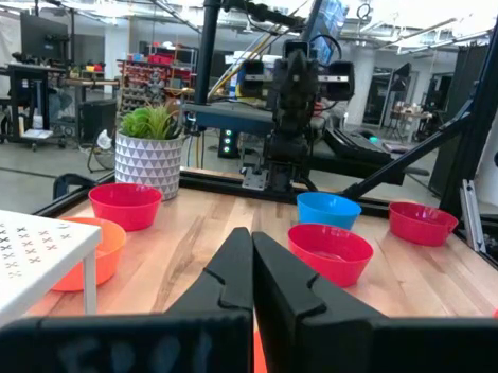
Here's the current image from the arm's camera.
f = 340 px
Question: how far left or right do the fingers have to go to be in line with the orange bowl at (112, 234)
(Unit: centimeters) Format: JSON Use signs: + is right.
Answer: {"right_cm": -17.8}

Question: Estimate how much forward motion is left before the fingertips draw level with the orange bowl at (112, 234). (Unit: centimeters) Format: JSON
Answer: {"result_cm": 36.4}

